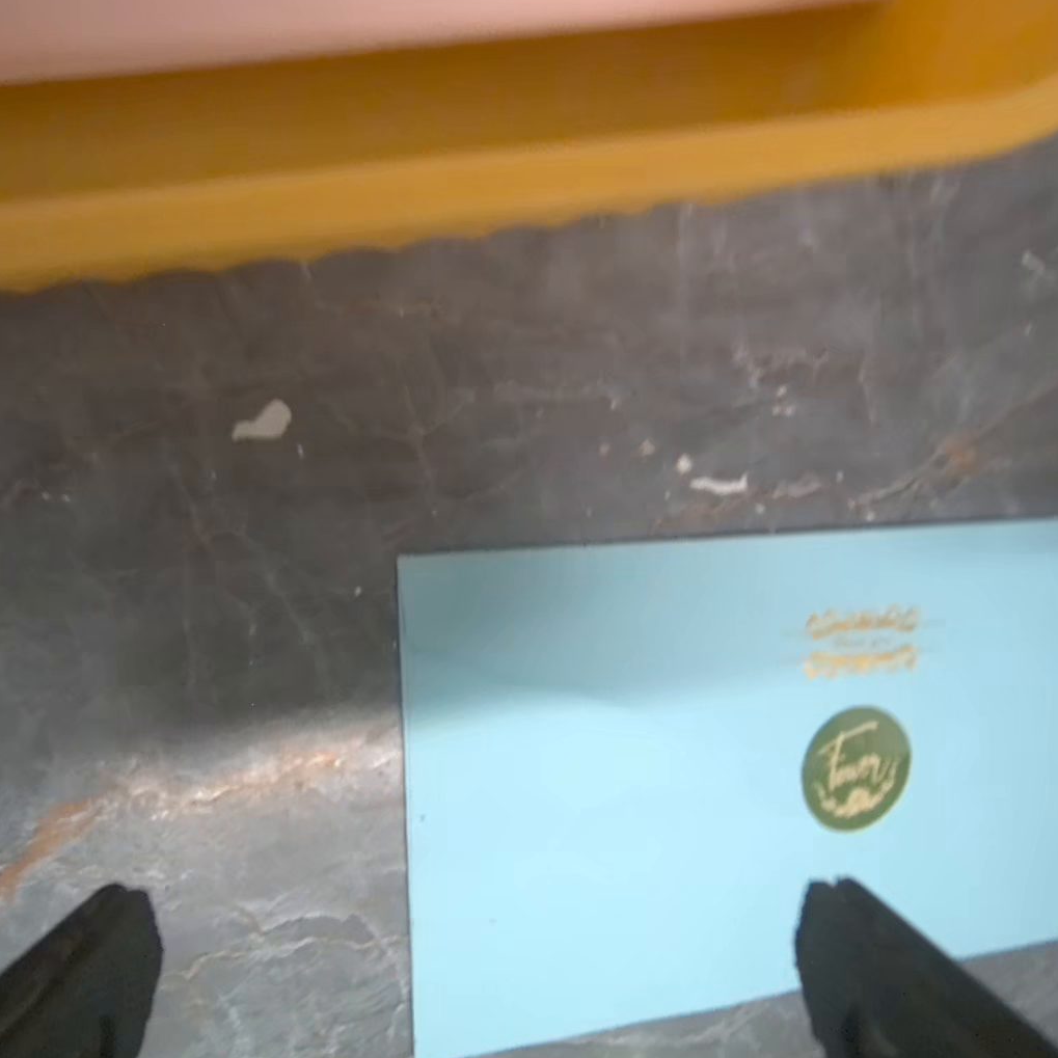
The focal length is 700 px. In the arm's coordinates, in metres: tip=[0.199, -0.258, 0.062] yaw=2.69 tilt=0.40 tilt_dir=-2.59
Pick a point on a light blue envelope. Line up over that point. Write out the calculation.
Light blue envelope: pixel (622, 681)
Where the gripper would land: (416, 731)
Error right in the image ≈ 0.047 m
Error up in the image ≈ 0.007 m
Image right, in the arm's axes = (cos(yaw), sin(yaw)) = (cos(2.69), sin(2.69)) = (-0.900, 0.436)
Image up, in the arm's axes = (-sin(yaw), cos(yaw)) = (-0.436, -0.900)
Move = error right * image right + error up * image up = 0.047 * (-0.900, 0.436) + 0.007 * (-0.436, -0.900) = (-0.045, 0.014) m
Goal = tip + move = (0.199, -0.258) + (-0.045, 0.014) = (0.154, -0.244) m
Distance to move = sqrt((-0.045)^2 + 0.014^2) = 0.047 m
Lined up before the move (within 0.02 m)? 0.047 >= 0.02, so no
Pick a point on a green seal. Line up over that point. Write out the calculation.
Green seal: pixel (850, 777)
Where the gripper would land: (416, 731)
Error right in the image ≈ 0.107 m
Error up in the image ≈ -0.021 m
Image right, in the arm's axes = (cos(yaw), sin(yaw)) = (cos(2.69), sin(2.69)) = (-0.900, 0.436)
Image up, in the arm's axes = (-sin(yaw), cos(yaw)) = (-0.436, -0.900)
Move = error right * image right + error up * image up = 0.107 * (-0.900, 0.436) + (-0.021) * (-0.436, -0.900) = (-0.087, 0.066) m
Goal = tip + move = (0.199, -0.258) + (-0.087, 0.066) = (0.112, -0.192) m
Distance to move = sqrt((-0.087)^2 + 0.066^2) = 0.109 m
Lined up before the move (within 0.02 m)? 0.109 >= 0.02, so no
